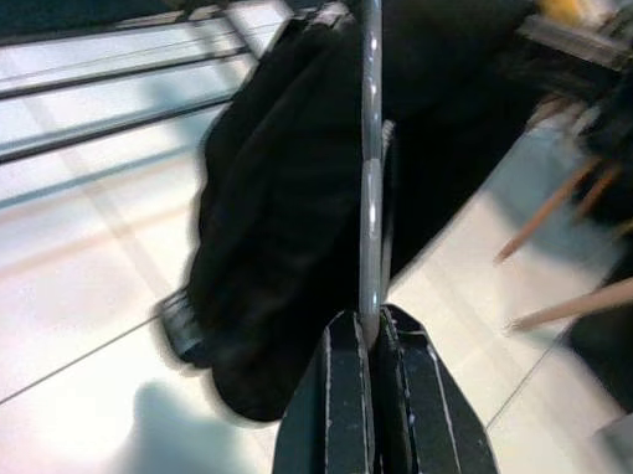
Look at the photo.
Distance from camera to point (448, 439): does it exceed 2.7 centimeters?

yes

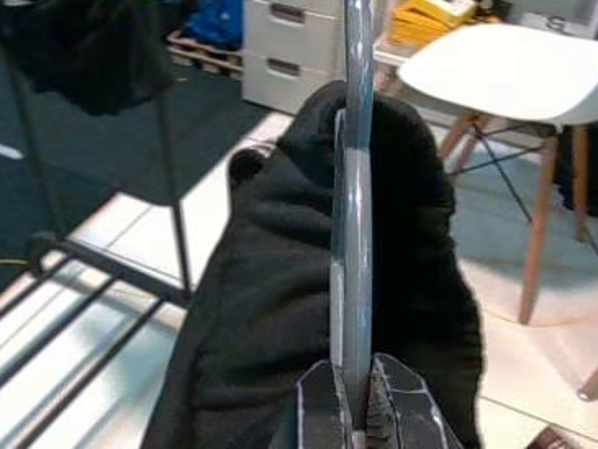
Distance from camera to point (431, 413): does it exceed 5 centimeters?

yes

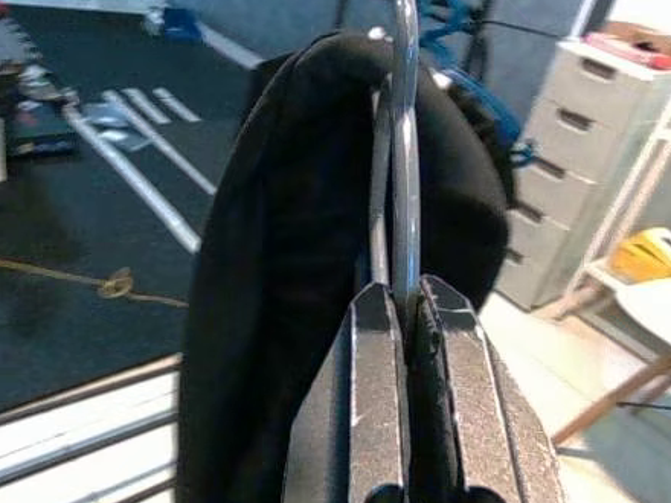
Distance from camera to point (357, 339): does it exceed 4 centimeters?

yes

